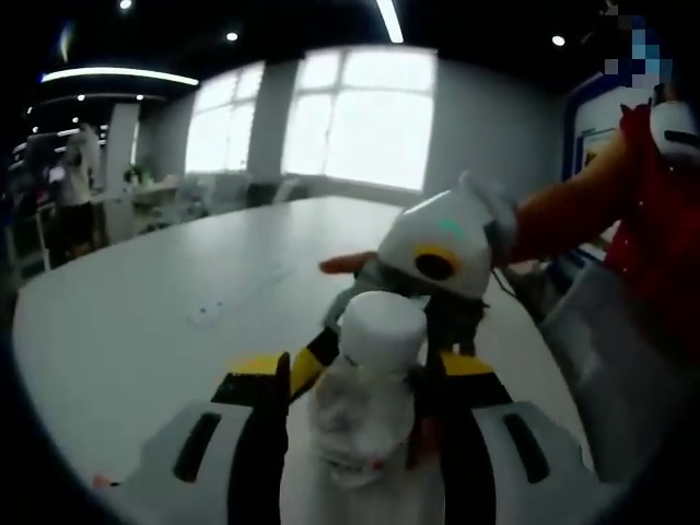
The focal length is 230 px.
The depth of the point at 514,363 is 28 centimeters.
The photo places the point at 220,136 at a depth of 290 centimeters.
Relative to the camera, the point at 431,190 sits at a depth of 231 centimeters.
